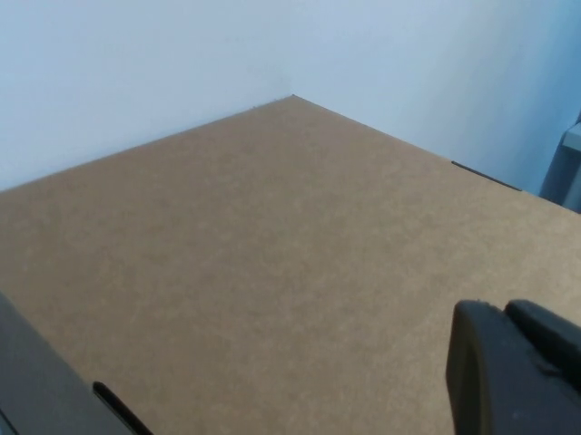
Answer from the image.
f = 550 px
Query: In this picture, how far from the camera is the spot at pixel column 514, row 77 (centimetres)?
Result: 85.4 centimetres
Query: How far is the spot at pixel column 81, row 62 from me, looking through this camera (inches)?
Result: 13.4 inches
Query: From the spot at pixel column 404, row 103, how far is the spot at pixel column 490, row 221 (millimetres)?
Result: 327 millimetres
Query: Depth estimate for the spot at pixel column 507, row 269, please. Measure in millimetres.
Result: 315 millimetres
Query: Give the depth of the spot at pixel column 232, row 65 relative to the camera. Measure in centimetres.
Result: 42.9 centimetres
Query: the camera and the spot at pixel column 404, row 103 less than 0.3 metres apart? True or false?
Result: false
